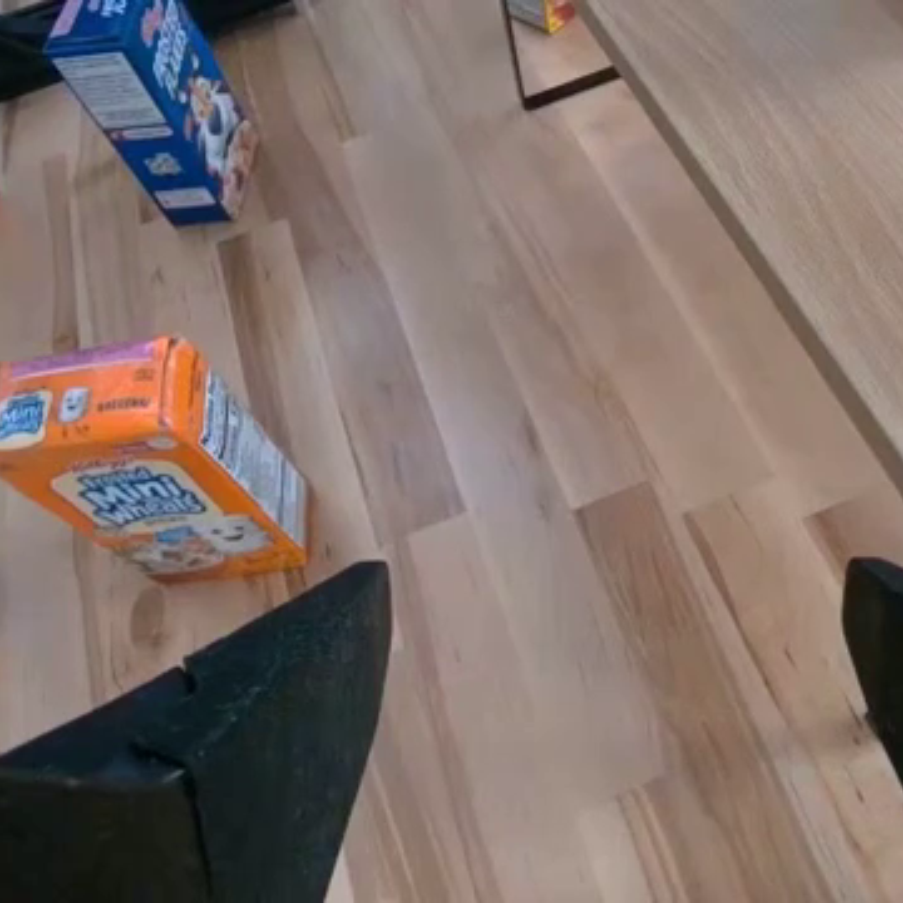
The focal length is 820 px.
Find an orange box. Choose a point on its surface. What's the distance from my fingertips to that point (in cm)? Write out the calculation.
Where the fingertips would meet: pixel (629, 590), depth: about 10.9 cm
Orange box: pixel (124, 440), depth: about 27.4 cm
Ahead = object depth - fingertip depth = 27.4 - 10.9 = 16.5 cm
Right of the fingertips: about -15.5 cm
Down from the fingertips: about -2.3 cm
Straight-line distance = sqrt(ahead^2 + right^2 + down^2) = sqrt(16.5^2 + (-15.5)^2 + (-2.3)^2) = 22.8 cm
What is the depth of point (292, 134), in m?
0.524
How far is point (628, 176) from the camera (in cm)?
46.6
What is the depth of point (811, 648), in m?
0.327
